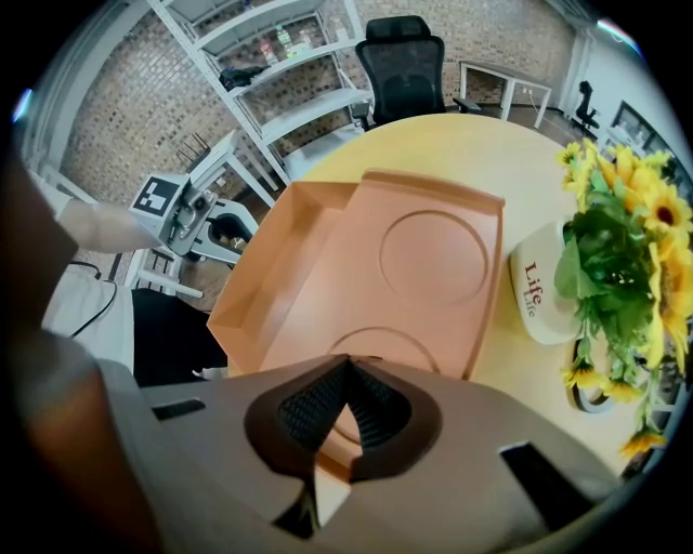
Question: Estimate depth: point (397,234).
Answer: 11.7 cm.

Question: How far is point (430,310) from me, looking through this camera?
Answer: 9.1 cm.

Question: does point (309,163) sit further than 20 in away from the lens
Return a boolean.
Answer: True

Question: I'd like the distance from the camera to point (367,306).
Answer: 10.3 cm.

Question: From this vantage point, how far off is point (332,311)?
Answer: 10.9 cm.

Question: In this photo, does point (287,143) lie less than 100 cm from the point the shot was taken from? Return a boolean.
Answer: False

